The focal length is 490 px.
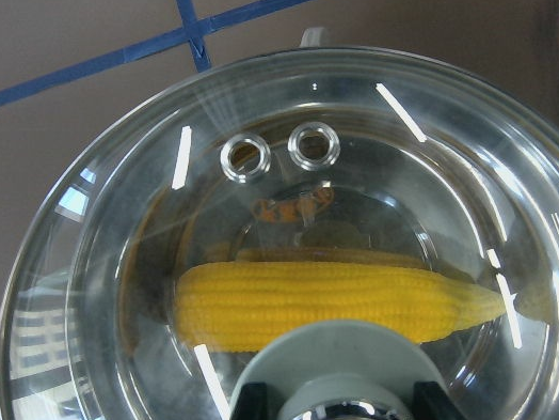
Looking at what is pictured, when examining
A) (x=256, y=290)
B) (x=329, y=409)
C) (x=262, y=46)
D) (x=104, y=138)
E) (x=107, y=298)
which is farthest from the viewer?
(x=262, y=46)

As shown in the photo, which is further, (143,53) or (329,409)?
(143,53)

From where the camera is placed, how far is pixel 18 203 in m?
0.366

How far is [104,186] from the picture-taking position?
0.674 ft

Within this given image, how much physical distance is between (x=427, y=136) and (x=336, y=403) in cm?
12.4

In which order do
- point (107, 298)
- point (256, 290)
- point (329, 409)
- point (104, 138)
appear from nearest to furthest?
1. point (329, 409)
2. point (104, 138)
3. point (107, 298)
4. point (256, 290)

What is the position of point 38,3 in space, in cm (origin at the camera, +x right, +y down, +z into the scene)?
(-16.3, -14.0, 34.7)

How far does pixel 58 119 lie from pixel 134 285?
7.33 inches

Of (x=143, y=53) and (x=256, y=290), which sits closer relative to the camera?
(x=256, y=290)

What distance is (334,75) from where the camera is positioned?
19.7 cm

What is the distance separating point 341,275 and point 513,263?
3.09 inches

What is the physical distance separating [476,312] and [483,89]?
0.107m

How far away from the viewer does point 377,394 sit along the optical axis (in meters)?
0.130

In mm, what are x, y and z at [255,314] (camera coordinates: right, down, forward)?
(-12, 51, 238)

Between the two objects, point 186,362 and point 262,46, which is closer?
point 186,362

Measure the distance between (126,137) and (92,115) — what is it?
0.172m

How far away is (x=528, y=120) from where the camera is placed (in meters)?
0.178

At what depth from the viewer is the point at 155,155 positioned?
210 mm

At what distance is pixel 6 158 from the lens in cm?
36.3

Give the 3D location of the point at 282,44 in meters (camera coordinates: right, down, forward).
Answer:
(0.002, -0.110, 0.332)

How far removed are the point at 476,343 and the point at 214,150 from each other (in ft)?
0.504

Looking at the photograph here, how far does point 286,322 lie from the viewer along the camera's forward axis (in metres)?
0.237

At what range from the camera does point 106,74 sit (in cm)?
34.8
